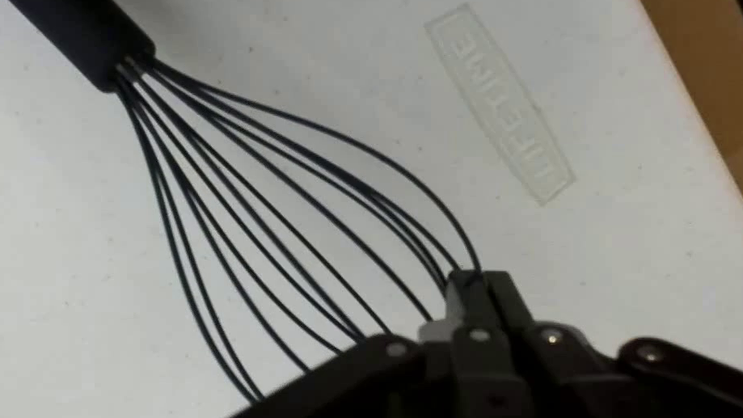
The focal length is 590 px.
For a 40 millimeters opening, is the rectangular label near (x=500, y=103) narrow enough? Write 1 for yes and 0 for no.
1
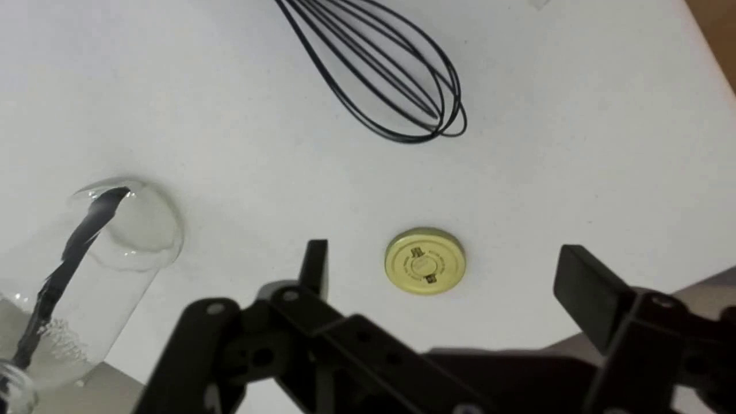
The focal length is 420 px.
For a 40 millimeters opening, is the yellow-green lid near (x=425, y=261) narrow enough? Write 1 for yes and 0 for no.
0
